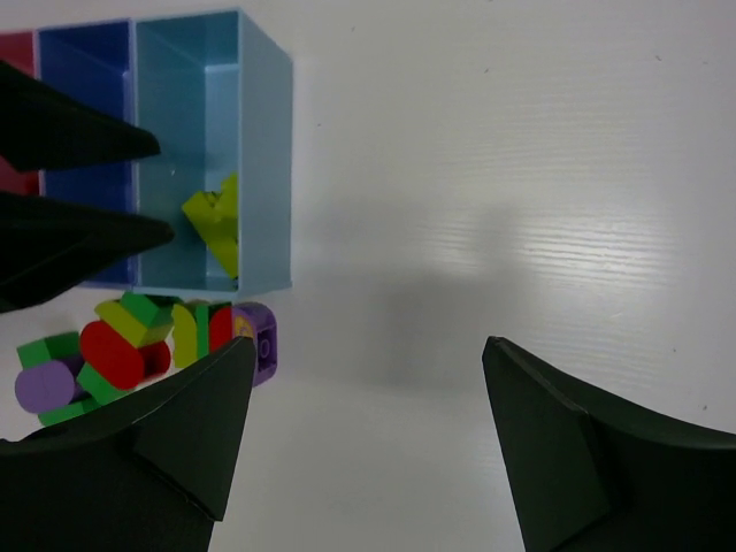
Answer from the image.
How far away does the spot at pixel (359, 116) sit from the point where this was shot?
The spot at pixel (359, 116) sits about 312mm away.
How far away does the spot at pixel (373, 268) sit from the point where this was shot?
The spot at pixel (373, 268) sits about 317mm away.
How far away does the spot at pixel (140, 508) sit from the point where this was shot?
The spot at pixel (140, 508) sits about 76mm away.
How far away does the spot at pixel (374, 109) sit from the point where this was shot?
The spot at pixel (374, 109) sits about 309mm away.
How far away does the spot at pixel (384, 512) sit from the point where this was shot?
The spot at pixel (384, 512) sits about 327mm away.
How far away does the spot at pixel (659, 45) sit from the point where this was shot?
The spot at pixel (659, 45) sits about 265mm away.
